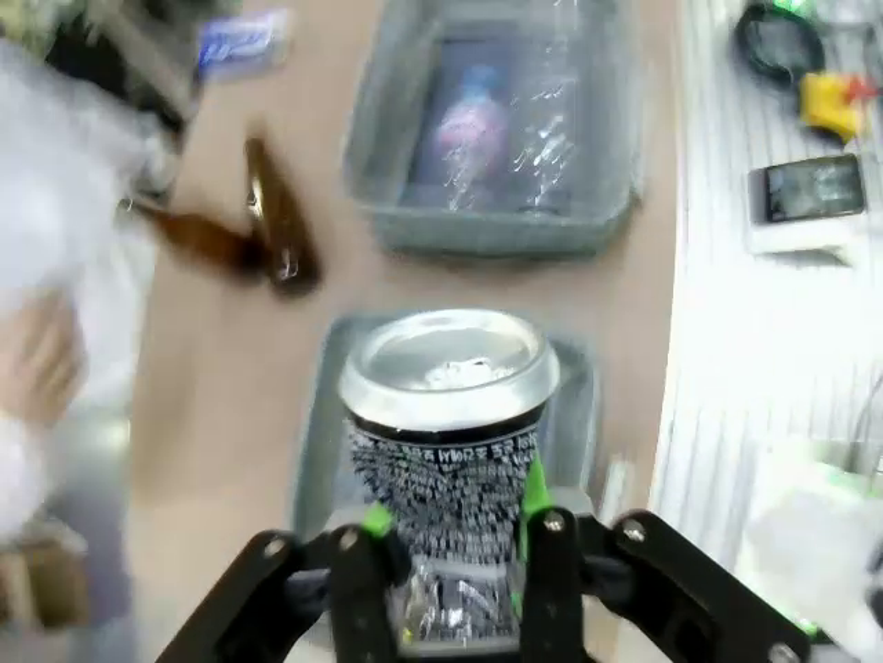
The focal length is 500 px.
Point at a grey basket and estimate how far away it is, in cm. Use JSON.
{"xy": [388, 111], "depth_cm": 40.7}
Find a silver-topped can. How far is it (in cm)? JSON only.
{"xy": [446, 390], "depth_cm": 10.3}
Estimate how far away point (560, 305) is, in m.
0.423
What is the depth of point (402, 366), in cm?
11.8
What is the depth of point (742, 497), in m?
0.482
